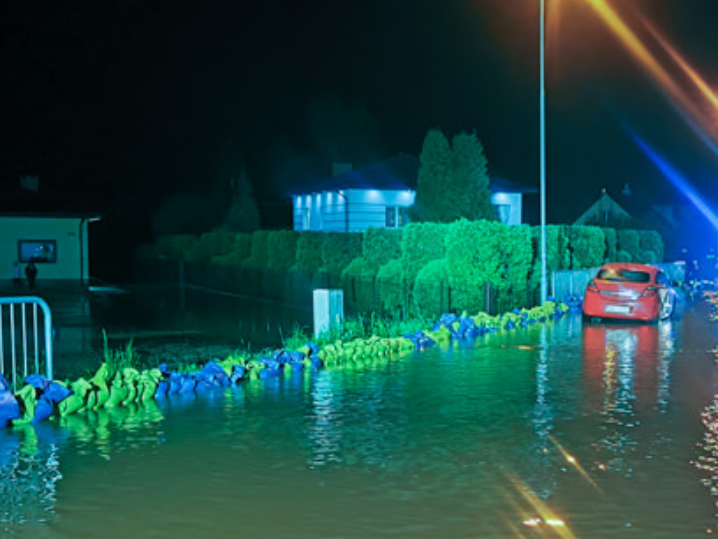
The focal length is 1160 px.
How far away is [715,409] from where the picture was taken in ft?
43.9

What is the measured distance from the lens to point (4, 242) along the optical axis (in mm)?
51242

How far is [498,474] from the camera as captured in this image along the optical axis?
9.71 m

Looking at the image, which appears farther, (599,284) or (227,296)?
(227,296)

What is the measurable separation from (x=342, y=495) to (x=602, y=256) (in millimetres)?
33151

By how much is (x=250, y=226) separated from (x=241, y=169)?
16.3 metres

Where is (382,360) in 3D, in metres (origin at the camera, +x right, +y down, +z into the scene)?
(0.42, 1.59, 20.17)

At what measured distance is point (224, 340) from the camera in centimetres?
2498

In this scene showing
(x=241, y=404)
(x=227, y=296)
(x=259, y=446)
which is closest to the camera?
(x=259, y=446)

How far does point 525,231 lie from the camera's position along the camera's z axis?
32.3 meters

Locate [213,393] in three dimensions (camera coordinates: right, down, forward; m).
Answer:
(-1.92, 1.66, 15.47)

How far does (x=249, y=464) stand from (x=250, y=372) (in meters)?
6.82

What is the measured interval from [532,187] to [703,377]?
163ft

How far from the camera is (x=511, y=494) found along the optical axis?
896 centimetres

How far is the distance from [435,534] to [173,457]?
3741 millimetres

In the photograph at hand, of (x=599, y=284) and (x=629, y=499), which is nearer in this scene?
(x=629, y=499)

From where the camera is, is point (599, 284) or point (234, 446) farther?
point (599, 284)

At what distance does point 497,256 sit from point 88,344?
11.1 m

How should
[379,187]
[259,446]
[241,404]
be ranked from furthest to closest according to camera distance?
1. [379,187]
2. [241,404]
3. [259,446]

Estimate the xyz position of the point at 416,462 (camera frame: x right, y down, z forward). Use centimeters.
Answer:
(51, 174, 1030)

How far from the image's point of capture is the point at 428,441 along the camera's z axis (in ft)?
37.6

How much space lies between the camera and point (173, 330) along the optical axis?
28.3 metres

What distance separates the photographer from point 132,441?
11.7 meters
